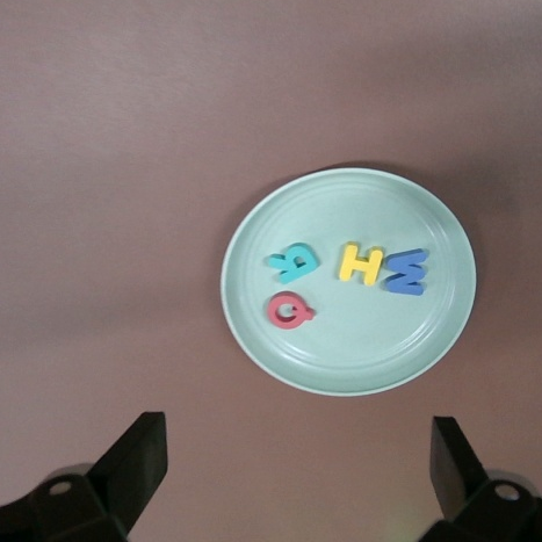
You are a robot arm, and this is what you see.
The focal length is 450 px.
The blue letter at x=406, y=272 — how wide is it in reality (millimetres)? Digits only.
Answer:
31
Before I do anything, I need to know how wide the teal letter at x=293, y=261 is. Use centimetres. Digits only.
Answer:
3.1
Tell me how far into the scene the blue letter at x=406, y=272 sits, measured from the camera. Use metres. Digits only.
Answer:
0.366
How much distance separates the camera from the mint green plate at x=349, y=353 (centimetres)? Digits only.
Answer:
40.1
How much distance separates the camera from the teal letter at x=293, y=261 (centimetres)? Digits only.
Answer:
35.8
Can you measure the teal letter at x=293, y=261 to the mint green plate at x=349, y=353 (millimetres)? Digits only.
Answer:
103
